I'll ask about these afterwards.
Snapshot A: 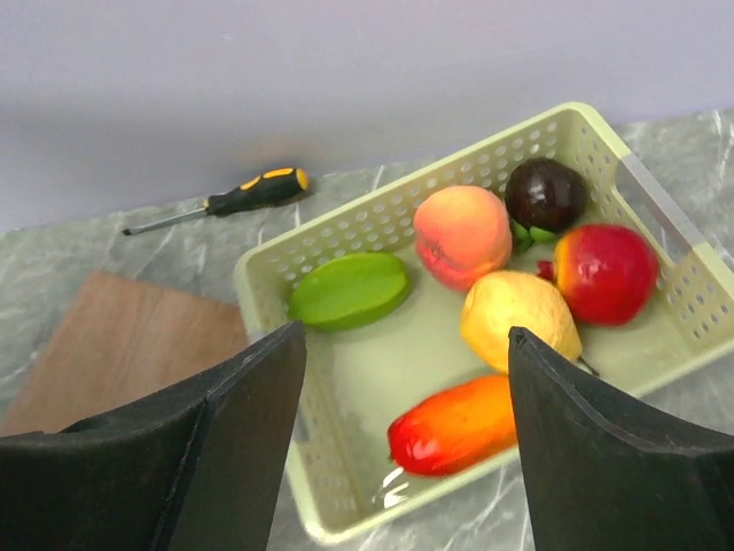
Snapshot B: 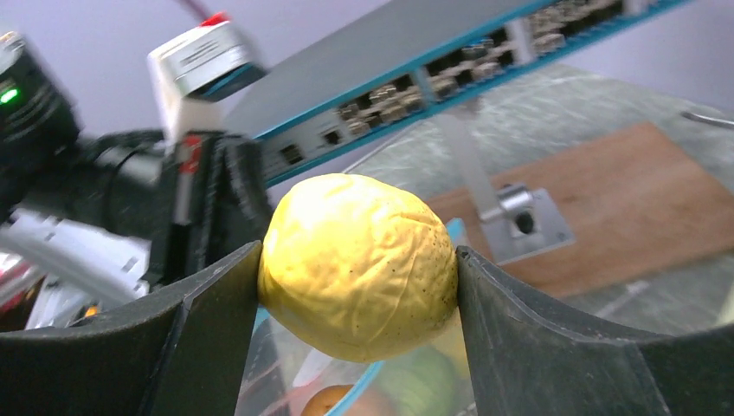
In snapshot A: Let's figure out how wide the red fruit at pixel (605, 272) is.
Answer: 2.7 inches
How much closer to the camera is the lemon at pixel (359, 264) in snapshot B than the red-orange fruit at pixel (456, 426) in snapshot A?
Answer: 8.0 inches
